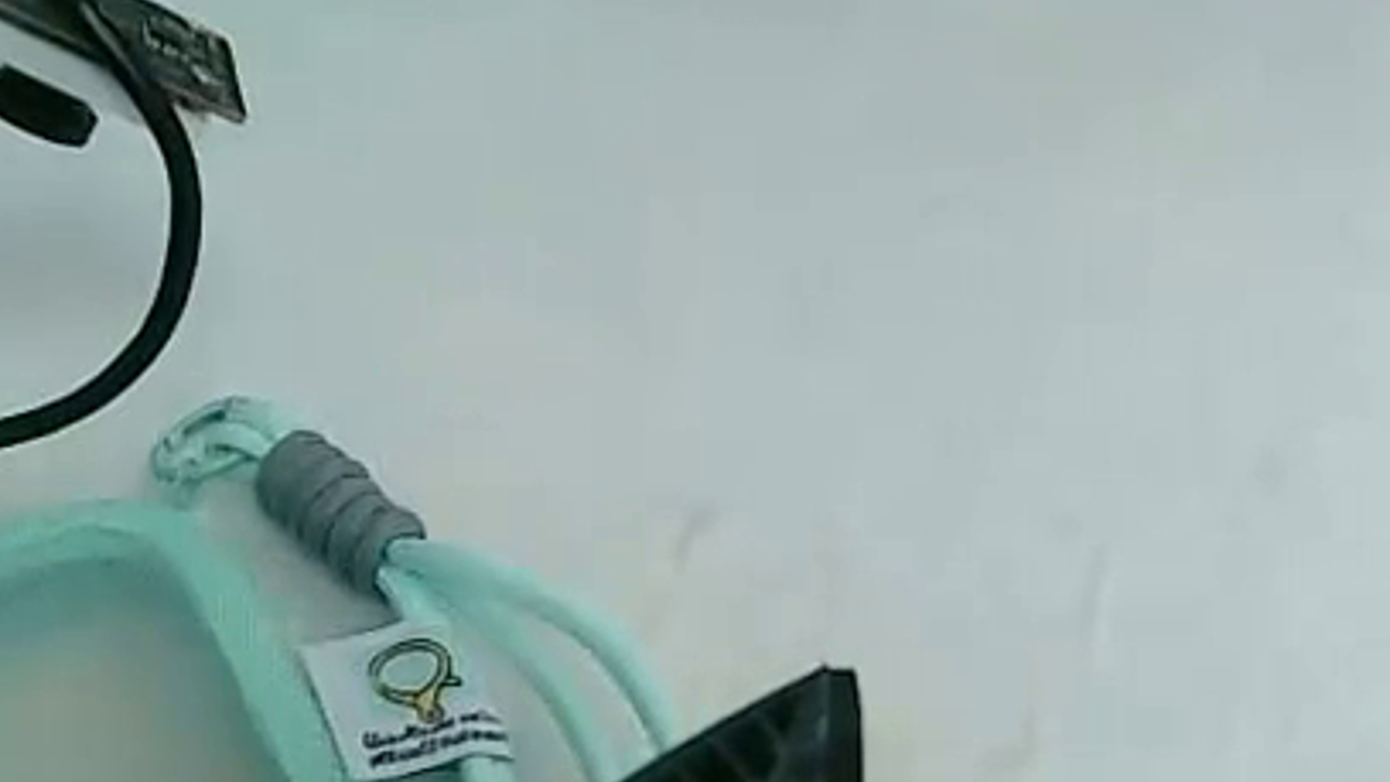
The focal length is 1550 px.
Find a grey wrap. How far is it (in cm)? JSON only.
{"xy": [315, 486], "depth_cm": 28.1}
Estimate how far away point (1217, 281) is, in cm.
34.2
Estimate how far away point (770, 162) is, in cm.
36.1
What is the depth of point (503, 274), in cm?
33.5
